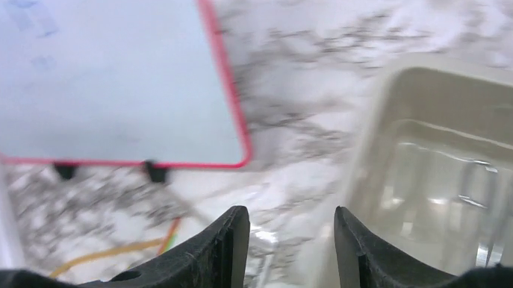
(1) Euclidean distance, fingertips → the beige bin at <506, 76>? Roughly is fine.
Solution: The beige bin at <506, 76> is 17 centimetres away.
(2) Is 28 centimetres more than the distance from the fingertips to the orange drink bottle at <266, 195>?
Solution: No orange drink bottle in view, so I can't say.
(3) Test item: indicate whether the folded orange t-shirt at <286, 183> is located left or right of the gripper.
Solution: I don't see any folded orange t-shirt in this image.
